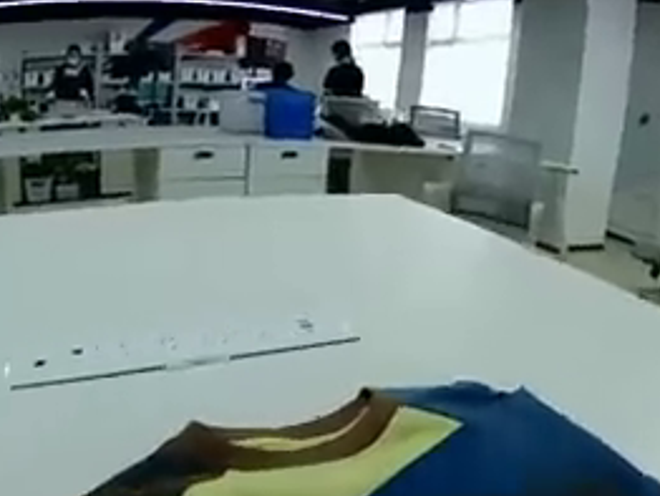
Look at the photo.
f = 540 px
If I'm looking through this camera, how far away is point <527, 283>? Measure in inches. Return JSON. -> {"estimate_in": 24.7}
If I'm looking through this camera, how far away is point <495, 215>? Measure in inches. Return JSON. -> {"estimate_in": 107.2}
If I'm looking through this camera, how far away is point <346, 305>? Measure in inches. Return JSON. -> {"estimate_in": 20.2}
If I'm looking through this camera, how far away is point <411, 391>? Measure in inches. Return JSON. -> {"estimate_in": 13.6}
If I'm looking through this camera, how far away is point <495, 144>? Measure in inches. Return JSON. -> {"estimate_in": 114.0}
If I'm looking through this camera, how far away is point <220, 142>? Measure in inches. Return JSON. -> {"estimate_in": 90.7}
